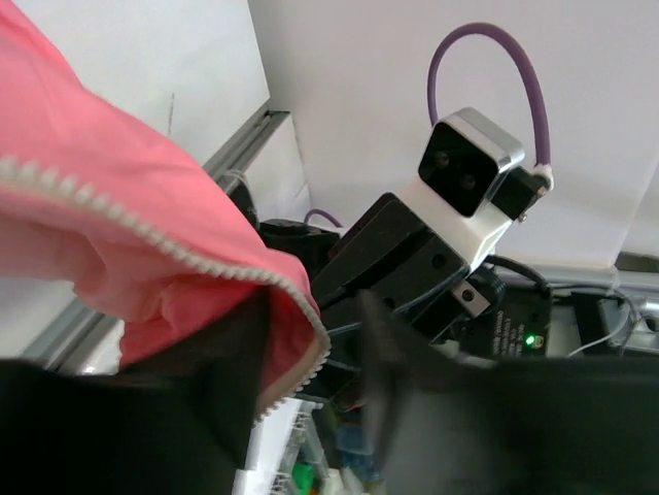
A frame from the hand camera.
Operator: How long would a straight line from the spot at pixel column 218, row 58 to the spot at pixel column 145, row 114 be? In centimeters, please. Round it. Just the number.
Robot: 15
Operator: How long would a straight line from the spot at pixel column 181, row 475 to the spot at pixel column 72, row 327 be? In centimeters, please. Round it. Just the number.
Robot: 31
Operator: How long would a straight line from the spot at pixel column 146, row 30 to the spot at pixel column 251, row 411 be? In centimeters, please. Round it. Just the number.
Robot: 38
Operator: Of the spot at pixel column 72, row 327 and the spot at pixel column 181, row 475, which is a longer way from the camera?
Robot: spot at pixel column 72, row 327
Operator: How much distance separates the camera from the spot at pixel column 145, row 114? In centimeters, please. Round it. Just the number.
Robot: 37
Operator: Is it more than 20 centimeters from the camera to the spot at pixel column 146, row 30?
Robot: Yep
Operator: From this vantage point, how far off is the spot at pixel column 387, row 411? In centimeters, please. Round it. Just the number.
Robot: 7
Operator: Report the depth value at the spot at pixel column 218, row 58. In centimeters, please. Round it. Just the number.
Robot: 48
